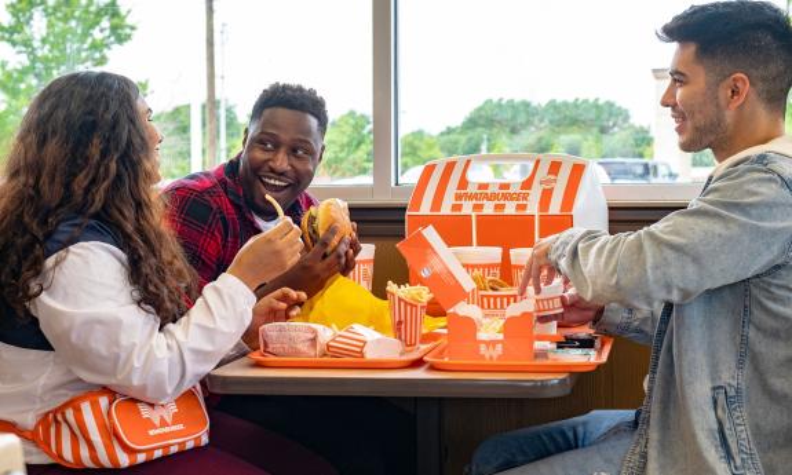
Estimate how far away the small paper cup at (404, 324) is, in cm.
193.2
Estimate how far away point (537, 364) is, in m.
1.689
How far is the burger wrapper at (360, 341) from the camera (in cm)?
179.3
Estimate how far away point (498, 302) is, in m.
2.084
